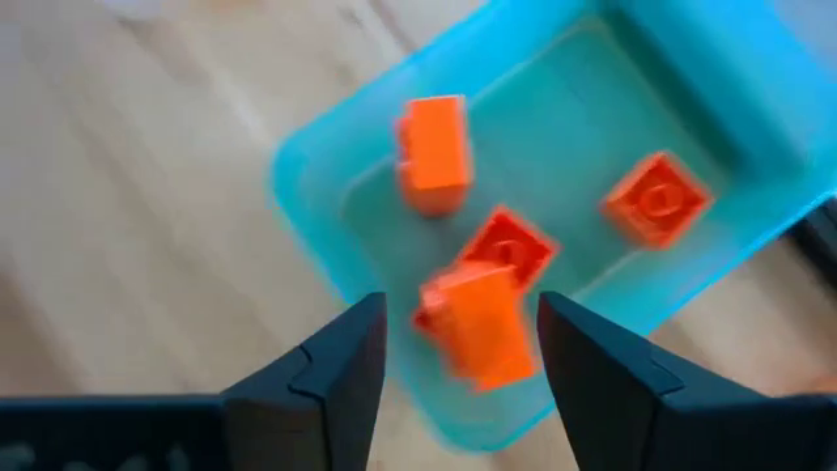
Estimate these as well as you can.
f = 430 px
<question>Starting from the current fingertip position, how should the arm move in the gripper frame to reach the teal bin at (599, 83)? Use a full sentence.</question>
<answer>Measured from the fingertips in the gripper frame, the teal bin lies 7.7 cm right, 5.3 cm up and 13.4 cm forward.</answer>
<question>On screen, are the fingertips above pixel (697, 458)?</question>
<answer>Yes.</answer>
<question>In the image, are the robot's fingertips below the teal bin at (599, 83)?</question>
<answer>Yes.</answer>
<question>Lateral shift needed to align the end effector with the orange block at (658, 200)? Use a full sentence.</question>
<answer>The left-right offset of the orange block at (658, 200) with respect to the end effector is 9.3 cm right.</answer>
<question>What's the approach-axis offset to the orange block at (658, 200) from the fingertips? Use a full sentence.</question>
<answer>Ignoring sideways offset, the orange block at (658, 200) is ahead of the fingertips along the tool axis by 8.8 cm.</answer>
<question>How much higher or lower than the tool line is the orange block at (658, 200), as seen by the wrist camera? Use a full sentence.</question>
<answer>To bring the jaws onto the orange block at (658, 200) vertically in the wrist view, the gripper should travel 0.4 cm up.</answer>
